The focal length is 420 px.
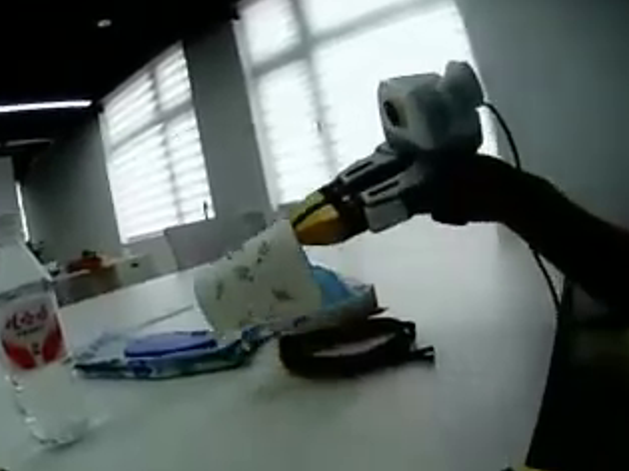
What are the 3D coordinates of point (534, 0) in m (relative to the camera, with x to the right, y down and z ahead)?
(1.297, -1.375, 1.933)

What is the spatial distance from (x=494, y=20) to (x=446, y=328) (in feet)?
7.86

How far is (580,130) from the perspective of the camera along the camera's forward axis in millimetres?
1954

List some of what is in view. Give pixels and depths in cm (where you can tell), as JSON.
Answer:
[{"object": "black strap", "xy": [348, 348]}, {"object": "blue packet", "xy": [158, 352], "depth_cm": 40.6}]

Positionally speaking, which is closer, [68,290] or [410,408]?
[410,408]

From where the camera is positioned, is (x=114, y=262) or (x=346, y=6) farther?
(x=114, y=262)

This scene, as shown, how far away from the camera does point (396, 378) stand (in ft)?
0.98

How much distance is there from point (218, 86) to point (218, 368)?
3.48 meters

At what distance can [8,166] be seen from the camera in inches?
204.23

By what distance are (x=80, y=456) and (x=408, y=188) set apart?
0.32m

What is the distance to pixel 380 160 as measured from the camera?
0.38 meters

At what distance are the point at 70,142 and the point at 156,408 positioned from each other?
20.162 feet

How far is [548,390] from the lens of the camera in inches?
9.23

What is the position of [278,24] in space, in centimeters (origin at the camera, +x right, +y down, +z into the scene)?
(-23.9, -165.8, 302.3)

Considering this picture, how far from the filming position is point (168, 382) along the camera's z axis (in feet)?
1.19

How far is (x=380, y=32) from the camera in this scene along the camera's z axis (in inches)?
100.94

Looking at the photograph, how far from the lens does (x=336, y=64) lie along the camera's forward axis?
2.81 meters

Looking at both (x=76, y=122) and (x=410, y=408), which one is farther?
(x=76, y=122)
